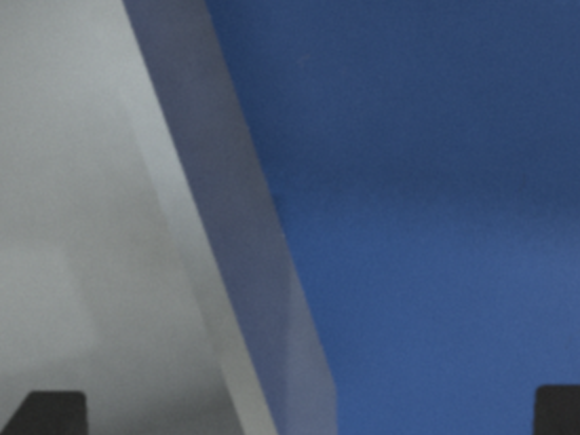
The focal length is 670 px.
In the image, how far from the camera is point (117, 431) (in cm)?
17.9

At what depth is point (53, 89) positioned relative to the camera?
0.505 feet

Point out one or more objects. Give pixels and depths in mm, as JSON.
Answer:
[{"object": "bin", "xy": [5, 136], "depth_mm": 158}]

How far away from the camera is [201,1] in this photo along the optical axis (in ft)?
0.477

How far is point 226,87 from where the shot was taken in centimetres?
14.6

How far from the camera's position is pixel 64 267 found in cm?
16.7

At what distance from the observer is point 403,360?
173mm
